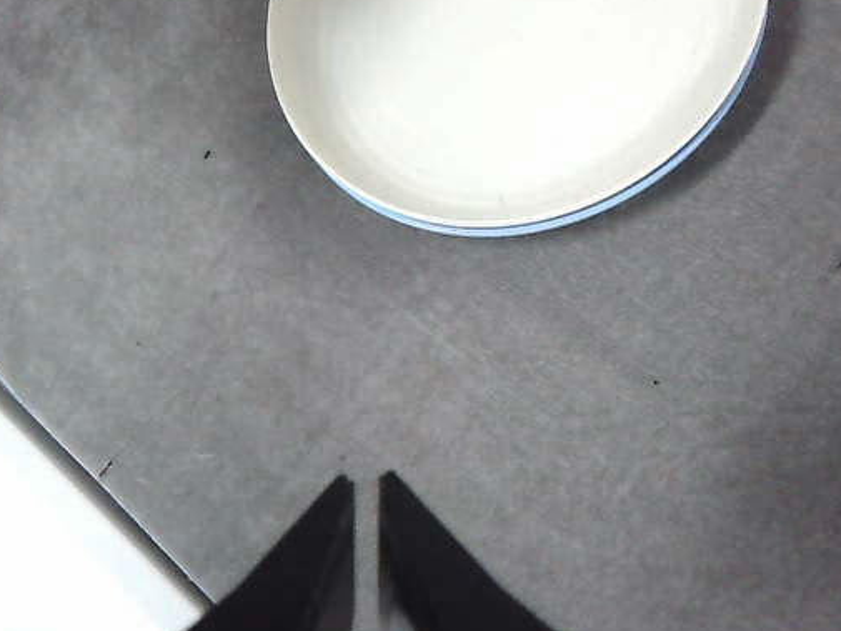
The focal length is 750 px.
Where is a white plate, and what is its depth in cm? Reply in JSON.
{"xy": [485, 75], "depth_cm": 32.9}
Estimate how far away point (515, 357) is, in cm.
30.2
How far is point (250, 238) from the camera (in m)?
0.353
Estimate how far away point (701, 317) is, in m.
0.284
